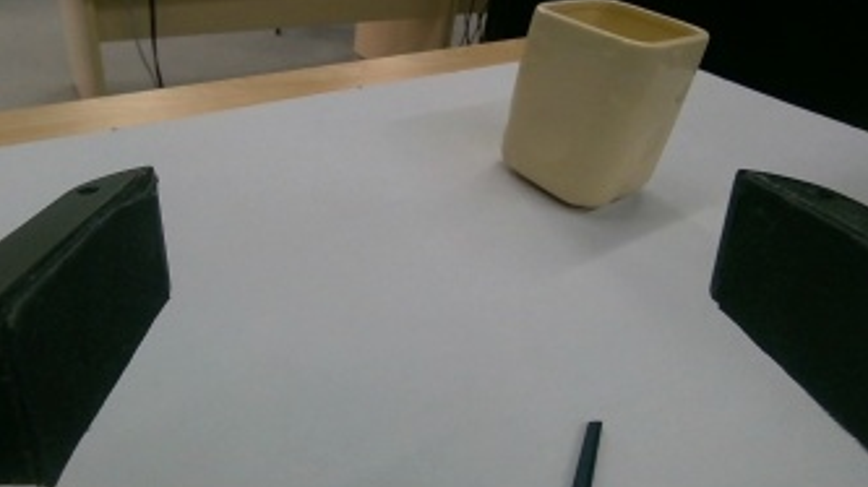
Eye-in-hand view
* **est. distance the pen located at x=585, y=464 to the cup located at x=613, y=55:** 20.6 centimetres.
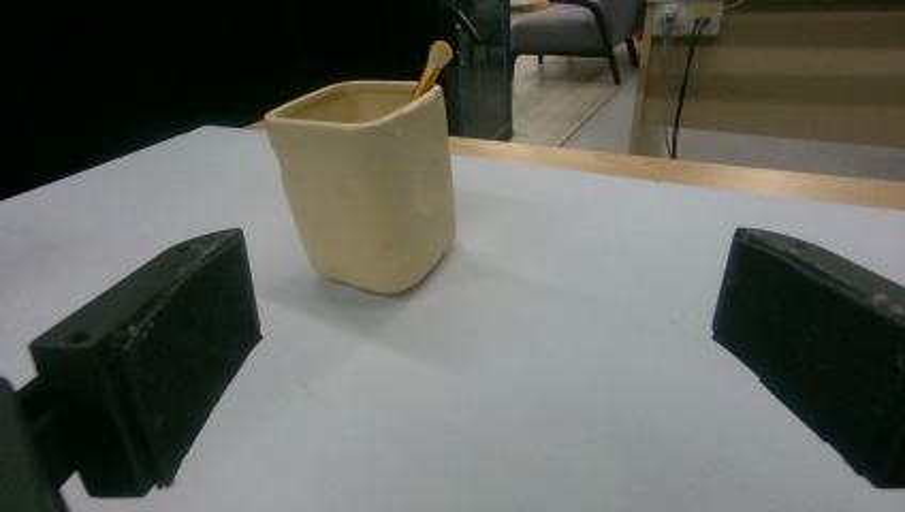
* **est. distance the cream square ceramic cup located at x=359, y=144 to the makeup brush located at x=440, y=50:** 8.3 centimetres.
